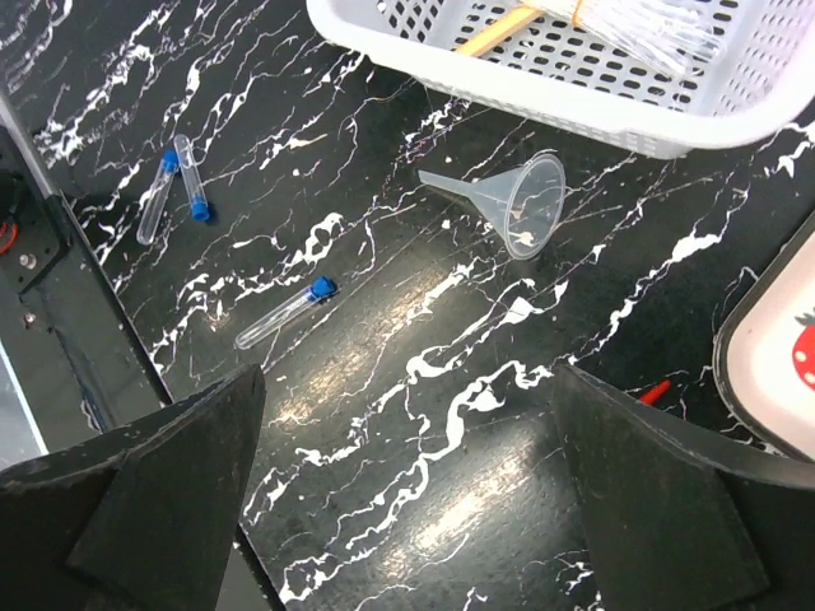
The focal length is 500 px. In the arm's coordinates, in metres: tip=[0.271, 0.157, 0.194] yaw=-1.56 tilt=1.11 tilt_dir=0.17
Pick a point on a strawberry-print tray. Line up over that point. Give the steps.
Strawberry-print tray: pixel (765, 340)
Spot straight below the gripper: (497, 400)
Offset right in the image ~ 0.150 m
Offset up in the image ~ 0.028 m
Image right, in the arm's axes = (cos(yaw), sin(yaw)) = (cos(-1.56), sin(-1.56)) = (0.011, -1.000)
Image up, in the arm's axes = (-sin(yaw), cos(yaw)) = (1.000, 0.011)
Move = offset right * image right + offset up * image up = 0.150 * (0.011, -1.000) + 0.028 * (1.000, 0.011) = (0.030, -0.150) m
Goal = tip + move = (0.271, 0.157) + (0.030, -0.150) = (0.301, 0.007) m
Distance to move = sqrt(0.030**2 + (-0.150)**2) = 0.153 m
Lined up before the move (within 0.02 m)? 0.153 >= 0.02, so no
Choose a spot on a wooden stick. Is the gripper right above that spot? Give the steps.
Wooden stick: pixel (513, 22)
Spot straight below the gripper: (497, 400)
Offset right in the image ~ 0.028 m
Offset up in the image ~ 0.251 m
Image right, in the arm's axes = (cos(yaw), sin(yaw)) = (cos(-1.56), sin(-1.56)) = (0.011, -1.000)
Image up, in the arm's axes = (-sin(yaw), cos(yaw)) = (1.000, 0.011)
Move = offset right * image right + offset up * image up = 0.028 * (0.011, -1.000) + 0.251 * (1.000, 0.011) = (0.251, -0.025) m
Goal = tip + move = (0.271, 0.157) + (0.251, -0.025) = (0.522, 0.132) m
Distance to move = sqrt(0.251**2 + (-0.025)**2) = 0.252 m
Lined up (within 0.02 m)? 0.252 >= 0.02, so no
